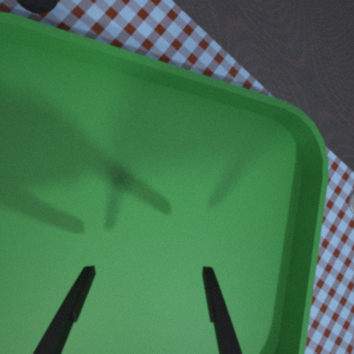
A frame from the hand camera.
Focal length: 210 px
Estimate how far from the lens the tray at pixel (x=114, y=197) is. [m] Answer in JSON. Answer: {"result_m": 0.151}
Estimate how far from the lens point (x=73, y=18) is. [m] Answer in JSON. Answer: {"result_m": 0.149}
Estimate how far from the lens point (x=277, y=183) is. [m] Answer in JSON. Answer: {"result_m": 0.186}
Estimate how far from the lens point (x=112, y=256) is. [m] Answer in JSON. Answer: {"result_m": 0.150}
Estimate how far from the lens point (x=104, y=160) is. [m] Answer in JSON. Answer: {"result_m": 0.150}
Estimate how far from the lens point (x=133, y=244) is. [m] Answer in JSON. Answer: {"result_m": 0.154}
